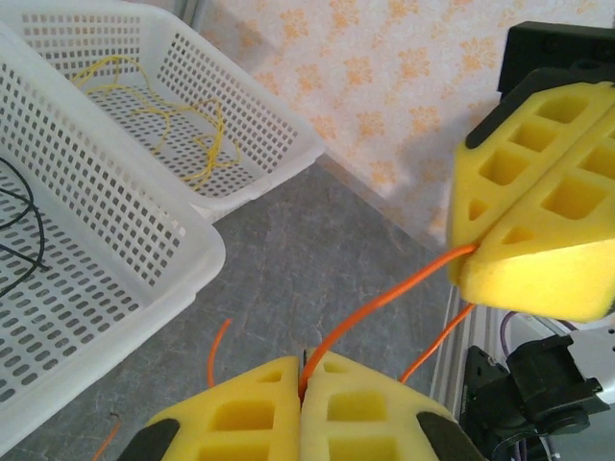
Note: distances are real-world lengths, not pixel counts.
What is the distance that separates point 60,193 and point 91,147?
0.07 m

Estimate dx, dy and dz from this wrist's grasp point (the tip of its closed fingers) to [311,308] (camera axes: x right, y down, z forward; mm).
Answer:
(10, 61, 373)

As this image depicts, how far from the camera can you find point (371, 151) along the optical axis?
2.356 feet

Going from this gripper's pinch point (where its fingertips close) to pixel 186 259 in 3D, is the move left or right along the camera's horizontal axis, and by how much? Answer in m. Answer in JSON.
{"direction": "left", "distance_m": 0.104}

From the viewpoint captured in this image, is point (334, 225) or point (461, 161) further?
point (334, 225)

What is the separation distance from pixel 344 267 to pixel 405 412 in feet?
1.59

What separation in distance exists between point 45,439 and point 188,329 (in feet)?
0.45

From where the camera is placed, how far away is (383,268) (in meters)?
0.59

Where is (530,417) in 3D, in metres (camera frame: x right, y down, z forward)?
(0.236, 0.192, 0.387)

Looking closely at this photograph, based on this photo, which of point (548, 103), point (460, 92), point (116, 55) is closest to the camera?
point (548, 103)

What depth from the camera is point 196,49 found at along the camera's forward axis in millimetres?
566

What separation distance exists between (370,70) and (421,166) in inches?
7.60

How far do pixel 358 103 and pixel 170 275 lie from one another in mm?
488

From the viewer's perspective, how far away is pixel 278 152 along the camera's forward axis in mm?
561

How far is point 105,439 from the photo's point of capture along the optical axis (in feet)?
0.93

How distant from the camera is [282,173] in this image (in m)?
0.43

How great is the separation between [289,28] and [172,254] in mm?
513

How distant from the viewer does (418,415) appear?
0.203ft

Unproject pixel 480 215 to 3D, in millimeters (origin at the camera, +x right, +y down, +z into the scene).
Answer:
(45, -4, 96)

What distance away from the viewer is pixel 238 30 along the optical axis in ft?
2.32

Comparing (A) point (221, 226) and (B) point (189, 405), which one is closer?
(B) point (189, 405)

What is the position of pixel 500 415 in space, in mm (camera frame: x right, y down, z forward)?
(220, 205, 417)

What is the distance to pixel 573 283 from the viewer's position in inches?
3.50

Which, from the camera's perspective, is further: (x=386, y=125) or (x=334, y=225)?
(x=386, y=125)

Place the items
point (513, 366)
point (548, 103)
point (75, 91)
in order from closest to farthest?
point (548, 103) < point (75, 91) < point (513, 366)

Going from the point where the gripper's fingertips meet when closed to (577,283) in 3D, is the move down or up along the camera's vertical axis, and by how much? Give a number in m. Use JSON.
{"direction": "up", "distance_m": 0.022}

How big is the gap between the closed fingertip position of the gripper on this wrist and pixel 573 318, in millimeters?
69
